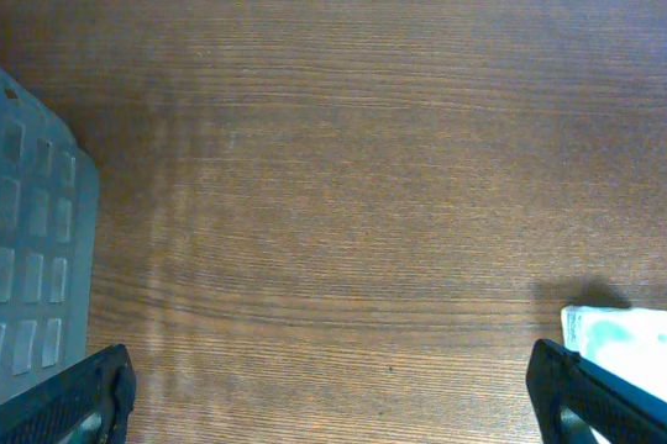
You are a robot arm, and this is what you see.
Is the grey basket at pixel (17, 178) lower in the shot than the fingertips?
no
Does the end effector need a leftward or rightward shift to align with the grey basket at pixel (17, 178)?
left
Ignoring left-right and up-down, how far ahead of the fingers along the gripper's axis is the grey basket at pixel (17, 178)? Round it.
roughly 5 inches
